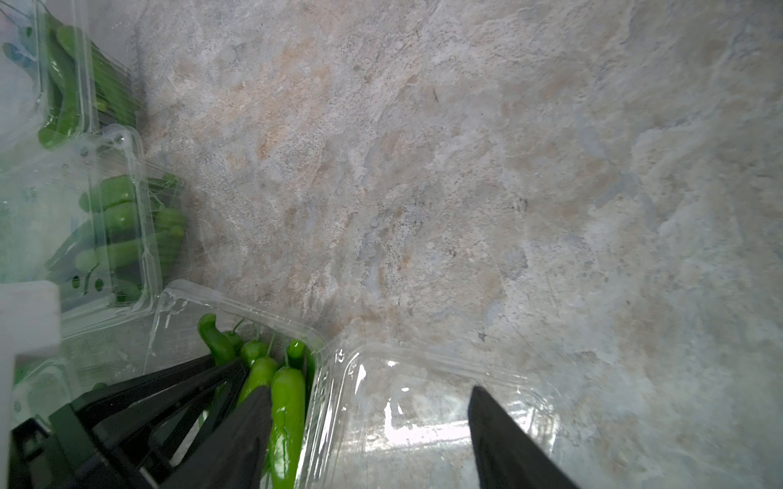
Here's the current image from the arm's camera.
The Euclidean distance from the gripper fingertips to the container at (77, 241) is 0.225 metres.
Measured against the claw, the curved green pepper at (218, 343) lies left.
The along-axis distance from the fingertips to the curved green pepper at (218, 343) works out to 0.088 metres.
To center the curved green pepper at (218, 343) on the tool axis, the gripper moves 0.117 metres left and 0.065 metres down.
